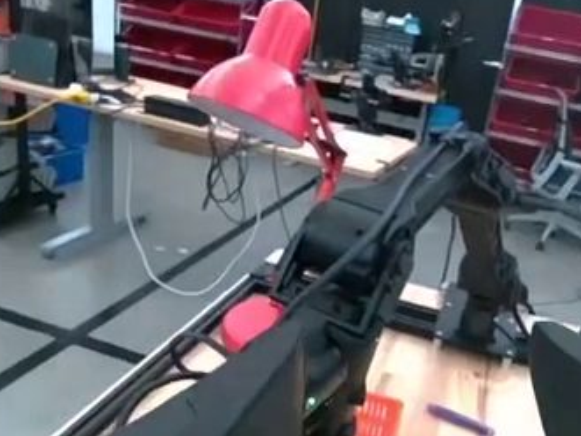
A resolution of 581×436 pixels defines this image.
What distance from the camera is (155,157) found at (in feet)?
15.024

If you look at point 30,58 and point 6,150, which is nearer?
point 30,58

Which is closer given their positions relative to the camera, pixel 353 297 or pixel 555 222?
pixel 353 297

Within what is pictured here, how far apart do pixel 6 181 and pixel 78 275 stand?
2.276 feet

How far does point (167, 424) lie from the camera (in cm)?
6.7

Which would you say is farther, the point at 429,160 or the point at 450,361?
the point at 450,361

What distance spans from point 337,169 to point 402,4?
4.162 meters

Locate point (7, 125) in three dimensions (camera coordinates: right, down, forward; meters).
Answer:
(-1.339, -0.435, 2.971)

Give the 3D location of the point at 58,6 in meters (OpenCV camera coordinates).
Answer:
(-1.073, -0.991, 2.914)

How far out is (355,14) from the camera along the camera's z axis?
4.777 metres

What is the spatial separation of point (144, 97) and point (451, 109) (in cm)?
259.7

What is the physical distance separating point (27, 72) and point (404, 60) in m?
2.736

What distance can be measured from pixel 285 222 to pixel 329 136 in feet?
9.116

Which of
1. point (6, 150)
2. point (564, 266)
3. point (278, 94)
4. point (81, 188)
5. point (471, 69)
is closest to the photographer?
point (278, 94)

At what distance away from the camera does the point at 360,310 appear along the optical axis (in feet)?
1.257

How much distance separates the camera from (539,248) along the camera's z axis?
3685mm

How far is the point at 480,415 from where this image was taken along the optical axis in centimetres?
69.1

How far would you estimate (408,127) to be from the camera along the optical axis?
4109 mm

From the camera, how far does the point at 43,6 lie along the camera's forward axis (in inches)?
112.11

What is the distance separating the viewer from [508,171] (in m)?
0.557

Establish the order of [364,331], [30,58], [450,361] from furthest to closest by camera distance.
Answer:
[30,58], [450,361], [364,331]

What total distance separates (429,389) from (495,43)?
4.093 metres

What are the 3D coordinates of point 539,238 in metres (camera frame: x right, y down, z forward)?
(1.767, 0.140, 3.826)
